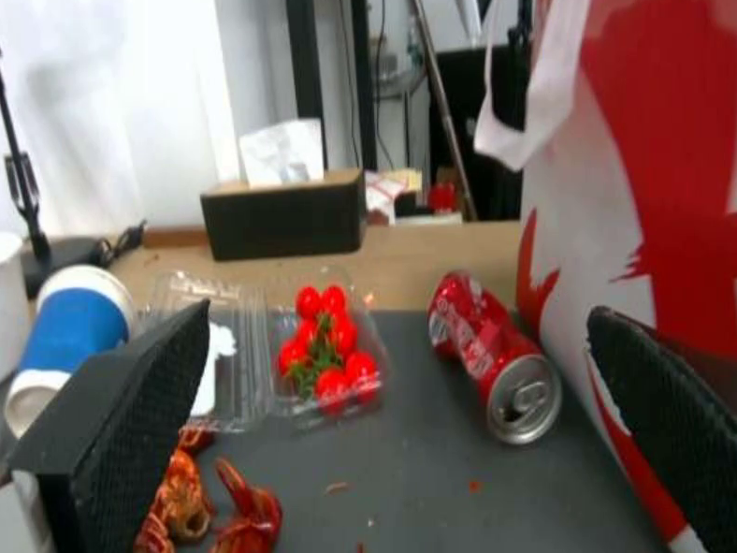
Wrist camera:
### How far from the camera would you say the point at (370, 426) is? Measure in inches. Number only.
14.2

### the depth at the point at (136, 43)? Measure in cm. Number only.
72.1

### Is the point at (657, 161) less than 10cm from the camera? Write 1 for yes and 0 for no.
0

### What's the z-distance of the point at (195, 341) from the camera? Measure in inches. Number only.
4.4

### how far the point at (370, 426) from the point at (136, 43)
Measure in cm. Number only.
63.7

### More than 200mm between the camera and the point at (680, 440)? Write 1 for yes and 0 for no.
0

